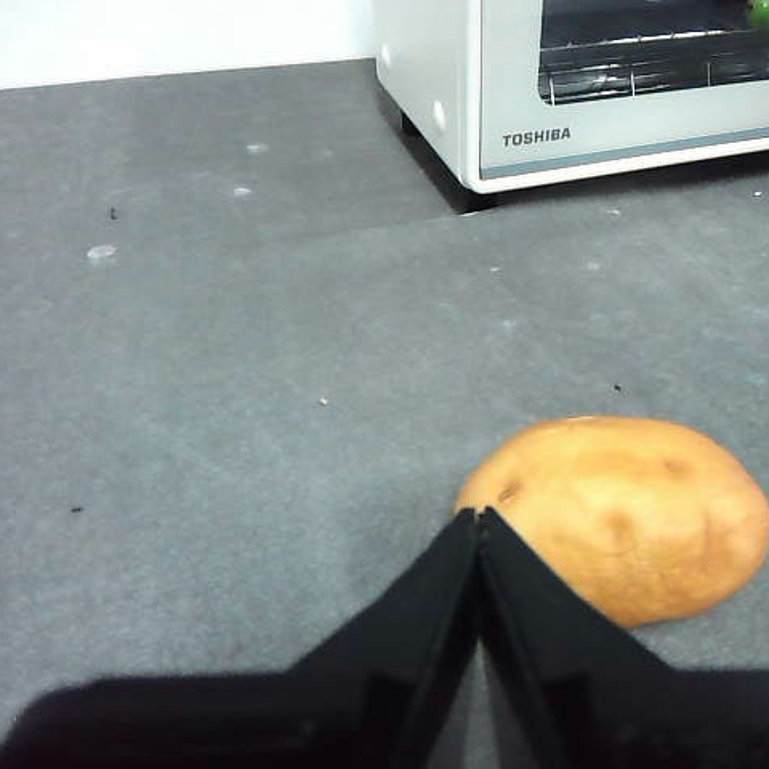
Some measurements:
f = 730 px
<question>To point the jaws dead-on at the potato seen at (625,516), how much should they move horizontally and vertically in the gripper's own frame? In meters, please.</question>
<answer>right: 0.039 / down: 0.030</answer>
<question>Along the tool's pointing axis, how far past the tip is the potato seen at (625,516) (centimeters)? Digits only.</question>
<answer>6.4</answer>
